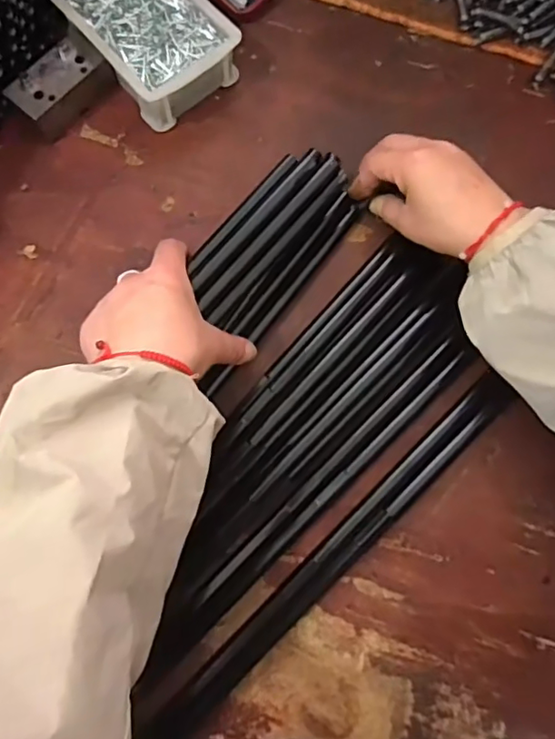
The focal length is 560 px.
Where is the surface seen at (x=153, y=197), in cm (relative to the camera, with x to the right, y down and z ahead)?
(-10.1, -14.0, 43.9)

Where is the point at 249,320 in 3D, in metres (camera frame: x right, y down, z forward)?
(-0.021, -0.037, 0.409)

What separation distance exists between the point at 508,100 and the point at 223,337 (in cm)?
33.0

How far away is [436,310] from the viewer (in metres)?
0.426

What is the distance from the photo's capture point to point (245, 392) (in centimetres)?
40.8

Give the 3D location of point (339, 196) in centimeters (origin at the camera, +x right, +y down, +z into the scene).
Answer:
(4.9, -13.7, 43.2)

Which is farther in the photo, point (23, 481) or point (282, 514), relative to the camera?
point (282, 514)

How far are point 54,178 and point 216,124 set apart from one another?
142 millimetres

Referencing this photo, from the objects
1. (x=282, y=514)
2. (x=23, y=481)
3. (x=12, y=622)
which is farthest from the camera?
(x=282, y=514)

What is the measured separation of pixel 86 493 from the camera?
0.250 m

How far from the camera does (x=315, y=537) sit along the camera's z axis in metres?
0.404

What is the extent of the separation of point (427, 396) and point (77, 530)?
267 mm

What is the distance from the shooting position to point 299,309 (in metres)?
0.433

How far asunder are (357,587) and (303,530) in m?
0.049

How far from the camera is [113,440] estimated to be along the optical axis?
10.53 inches

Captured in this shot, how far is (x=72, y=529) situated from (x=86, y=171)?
31.2cm

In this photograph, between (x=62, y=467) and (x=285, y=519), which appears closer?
(x=62, y=467)

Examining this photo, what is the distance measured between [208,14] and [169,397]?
319mm

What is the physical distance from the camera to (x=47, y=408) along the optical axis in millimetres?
261

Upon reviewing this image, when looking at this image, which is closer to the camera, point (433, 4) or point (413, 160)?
point (413, 160)

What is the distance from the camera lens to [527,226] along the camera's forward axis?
13.56 inches

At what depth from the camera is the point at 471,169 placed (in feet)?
1.179

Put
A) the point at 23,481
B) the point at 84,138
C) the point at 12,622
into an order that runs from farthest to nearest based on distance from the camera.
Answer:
the point at 84,138 > the point at 23,481 > the point at 12,622
